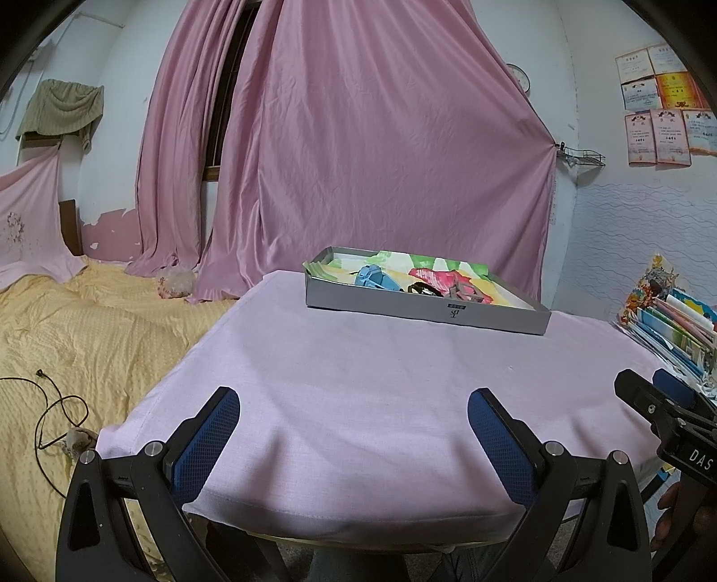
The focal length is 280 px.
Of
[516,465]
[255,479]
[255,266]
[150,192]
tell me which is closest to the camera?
[516,465]

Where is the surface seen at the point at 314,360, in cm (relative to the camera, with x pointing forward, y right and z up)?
(22.7, -3.3, -4.0)

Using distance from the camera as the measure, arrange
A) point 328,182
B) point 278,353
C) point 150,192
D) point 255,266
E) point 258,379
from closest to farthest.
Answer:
point 258,379 → point 278,353 → point 255,266 → point 328,182 → point 150,192

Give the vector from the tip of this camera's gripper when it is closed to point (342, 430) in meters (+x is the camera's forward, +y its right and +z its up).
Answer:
(0.029, -0.007, -0.038)

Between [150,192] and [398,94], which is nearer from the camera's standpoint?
[398,94]

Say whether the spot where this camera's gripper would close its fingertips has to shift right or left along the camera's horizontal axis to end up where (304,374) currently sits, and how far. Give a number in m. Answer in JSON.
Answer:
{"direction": "left", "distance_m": 0.038}

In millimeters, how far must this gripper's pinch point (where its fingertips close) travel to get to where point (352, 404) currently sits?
59

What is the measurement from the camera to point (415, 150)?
1018 millimetres

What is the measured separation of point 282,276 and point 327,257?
0.369ft

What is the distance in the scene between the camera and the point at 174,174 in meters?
1.109

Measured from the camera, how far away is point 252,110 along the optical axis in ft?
3.021

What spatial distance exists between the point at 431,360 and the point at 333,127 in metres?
1.109

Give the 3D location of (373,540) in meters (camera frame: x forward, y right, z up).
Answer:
(0.100, 0.009, -0.111)

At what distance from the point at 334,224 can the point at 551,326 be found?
0.901 m

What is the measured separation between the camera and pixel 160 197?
1233 millimetres

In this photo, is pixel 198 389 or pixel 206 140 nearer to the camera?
pixel 198 389

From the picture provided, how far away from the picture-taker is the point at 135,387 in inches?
17.64

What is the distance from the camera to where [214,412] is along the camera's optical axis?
0.280ft

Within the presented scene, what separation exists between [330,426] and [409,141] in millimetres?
1194

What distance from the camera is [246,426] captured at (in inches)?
5.82

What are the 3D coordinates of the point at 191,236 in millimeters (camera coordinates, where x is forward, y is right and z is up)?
(1260, -878, 411)

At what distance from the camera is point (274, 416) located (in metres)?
0.161

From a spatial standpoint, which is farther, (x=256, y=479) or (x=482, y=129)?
(x=482, y=129)

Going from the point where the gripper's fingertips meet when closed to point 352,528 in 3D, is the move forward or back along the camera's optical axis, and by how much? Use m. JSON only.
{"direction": "back", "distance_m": 0.029}

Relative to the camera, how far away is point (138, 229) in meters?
1.313

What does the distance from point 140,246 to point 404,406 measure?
6.270ft

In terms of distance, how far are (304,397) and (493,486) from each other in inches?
5.40
